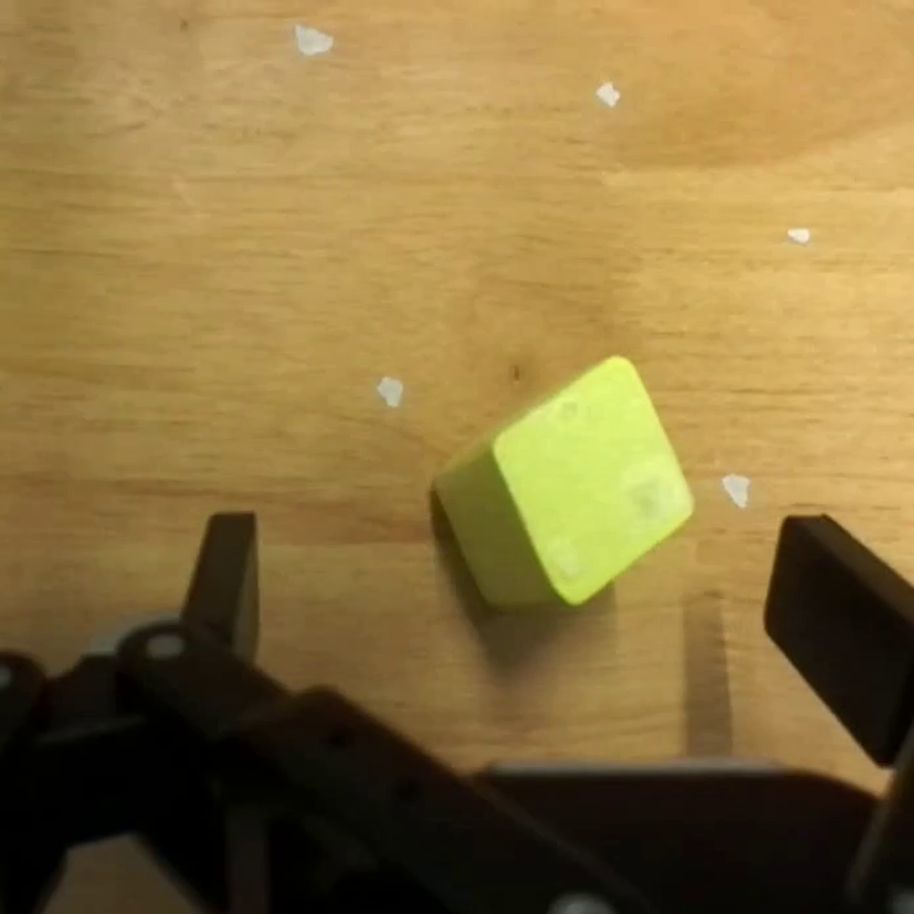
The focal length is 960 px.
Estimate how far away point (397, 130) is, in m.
0.183
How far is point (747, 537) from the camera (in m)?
0.179
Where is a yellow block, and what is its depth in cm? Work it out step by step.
Position in the image: (590, 478)
Endpoints: (465, 565), (666, 433)
Size in the image = √((666 - 465)² + (565 - 433)²) = 240 px
Real size ≈ 4.0 cm
Distance from the camera = focal length · real size / size in the image = 960 · 4.0 / 240 = 16.0 cm
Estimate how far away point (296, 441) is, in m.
0.168
